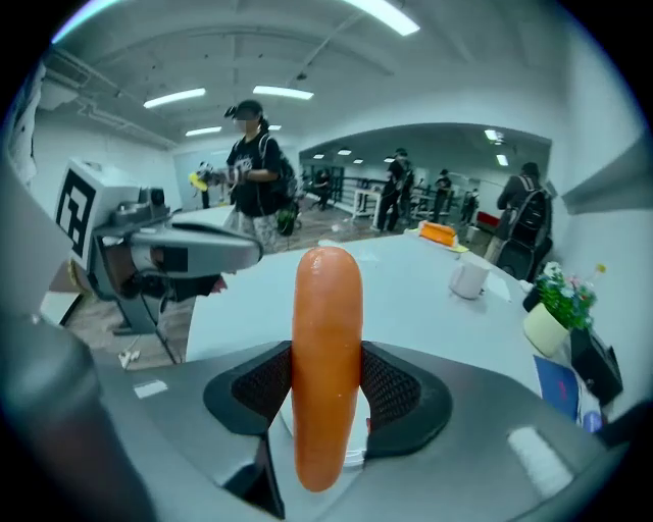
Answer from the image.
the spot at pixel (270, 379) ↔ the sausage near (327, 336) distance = 3.9cm
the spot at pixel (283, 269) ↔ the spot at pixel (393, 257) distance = 31.1cm
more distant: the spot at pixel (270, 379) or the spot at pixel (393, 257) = The spot at pixel (393, 257)
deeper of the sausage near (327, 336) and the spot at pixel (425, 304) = The spot at pixel (425, 304)
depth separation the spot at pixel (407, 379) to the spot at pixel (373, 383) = 2.2cm
